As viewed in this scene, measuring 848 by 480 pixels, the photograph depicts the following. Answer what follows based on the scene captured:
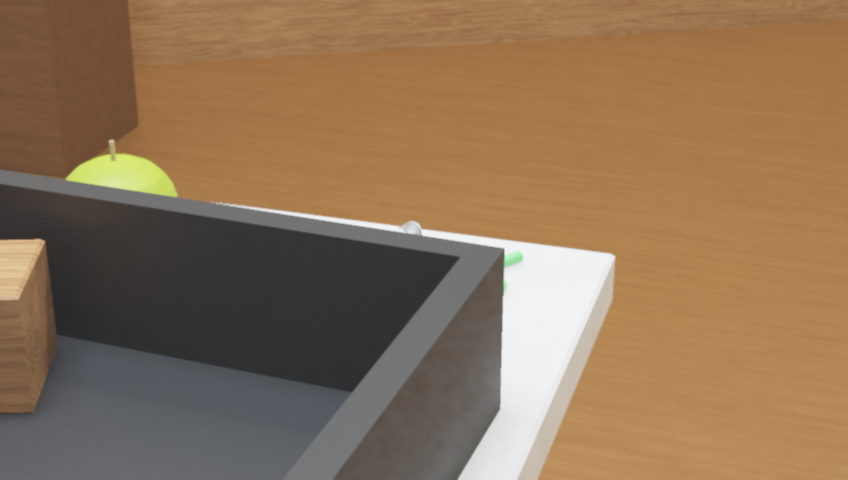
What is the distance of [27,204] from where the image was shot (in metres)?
0.627

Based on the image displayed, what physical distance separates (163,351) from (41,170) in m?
2.722

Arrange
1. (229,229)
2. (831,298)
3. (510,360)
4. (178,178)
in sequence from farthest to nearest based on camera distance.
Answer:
(178,178) → (831,298) → (510,360) → (229,229)

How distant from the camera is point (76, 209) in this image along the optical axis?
0.618 m

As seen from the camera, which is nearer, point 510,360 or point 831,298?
point 510,360

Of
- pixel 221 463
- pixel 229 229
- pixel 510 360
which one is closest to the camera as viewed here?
pixel 221 463

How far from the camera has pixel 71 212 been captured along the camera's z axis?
2.034 ft

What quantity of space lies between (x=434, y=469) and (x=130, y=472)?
0.399 feet

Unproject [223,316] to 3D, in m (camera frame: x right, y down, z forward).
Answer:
(-0.086, 0.033, 0.613)

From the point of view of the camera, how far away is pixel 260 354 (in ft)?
2.017

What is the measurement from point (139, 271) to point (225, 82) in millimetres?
3283

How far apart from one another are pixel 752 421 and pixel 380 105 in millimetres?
1653

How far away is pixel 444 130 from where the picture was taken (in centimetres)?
351.3

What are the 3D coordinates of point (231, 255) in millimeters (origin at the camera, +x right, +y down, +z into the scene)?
(-81, 7, 599)

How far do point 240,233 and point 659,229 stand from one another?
2.453 m

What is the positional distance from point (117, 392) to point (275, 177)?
2646mm

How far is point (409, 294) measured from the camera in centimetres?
57.6

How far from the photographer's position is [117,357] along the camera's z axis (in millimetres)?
633

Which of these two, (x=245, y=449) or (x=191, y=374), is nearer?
(x=245, y=449)

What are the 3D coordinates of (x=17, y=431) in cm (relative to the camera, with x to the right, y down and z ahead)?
(-16.5, 7.8, 57.7)

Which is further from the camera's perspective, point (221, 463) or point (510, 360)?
point (510, 360)

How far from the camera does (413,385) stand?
0.482 m

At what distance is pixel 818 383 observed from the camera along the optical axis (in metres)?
2.407
